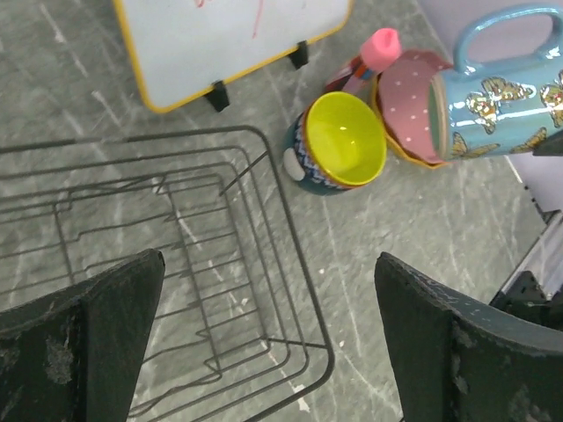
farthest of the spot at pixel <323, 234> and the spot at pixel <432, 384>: the spot at pixel <323, 234>
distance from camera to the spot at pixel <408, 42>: 677 mm
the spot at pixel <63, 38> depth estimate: 418 mm
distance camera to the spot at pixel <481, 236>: 646 mm
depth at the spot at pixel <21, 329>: 73 mm
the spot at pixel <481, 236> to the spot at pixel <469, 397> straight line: 650 mm
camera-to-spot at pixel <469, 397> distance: 73 mm
